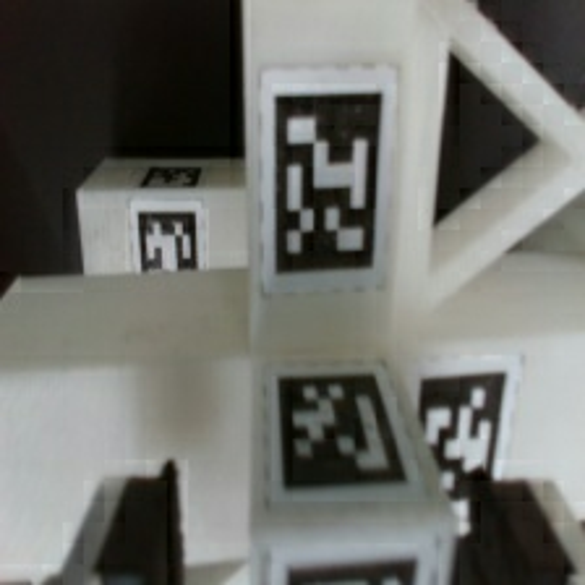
Q1. will need to grip the black-and-white square tag at column 325, row 131, how wide is it
Reply in plain English.
A1. Looks like 0.024 m.

Q2. distance camera the black-and-white square tag at column 325, row 131
Reply in plain English.
A2. That's 0.076 m.

